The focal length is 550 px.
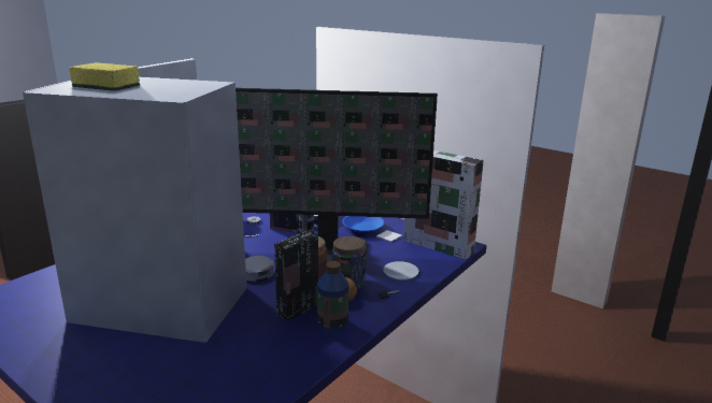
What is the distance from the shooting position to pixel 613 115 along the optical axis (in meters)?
2.574

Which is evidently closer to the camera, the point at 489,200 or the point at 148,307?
the point at 148,307

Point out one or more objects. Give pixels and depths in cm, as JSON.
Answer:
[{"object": "monitor", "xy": [336, 154], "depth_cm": 142.7}, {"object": "bottle", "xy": [332, 300], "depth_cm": 115.9}, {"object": "sponge", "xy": [104, 76], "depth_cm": 104.8}, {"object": "box", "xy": [296, 274], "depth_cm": 120.9}]

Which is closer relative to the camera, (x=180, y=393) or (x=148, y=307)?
(x=180, y=393)

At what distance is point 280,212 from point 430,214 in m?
0.419

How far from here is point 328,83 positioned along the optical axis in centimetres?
208.1

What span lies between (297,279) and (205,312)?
0.204m

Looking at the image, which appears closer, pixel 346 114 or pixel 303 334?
pixel 303 334

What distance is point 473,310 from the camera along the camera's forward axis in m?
1.976

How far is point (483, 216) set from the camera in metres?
1.840

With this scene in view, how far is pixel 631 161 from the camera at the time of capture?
2586mm

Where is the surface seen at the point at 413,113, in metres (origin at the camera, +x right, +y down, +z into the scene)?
(0.146, -0.224, 1.378)

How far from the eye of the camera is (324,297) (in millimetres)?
1162

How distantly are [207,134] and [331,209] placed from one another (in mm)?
502

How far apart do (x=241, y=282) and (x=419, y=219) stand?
0.537 m

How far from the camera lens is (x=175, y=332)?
3.811 ft

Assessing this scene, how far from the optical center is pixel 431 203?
1524mm

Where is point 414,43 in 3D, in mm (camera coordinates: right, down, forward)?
(196, -528, 1807)
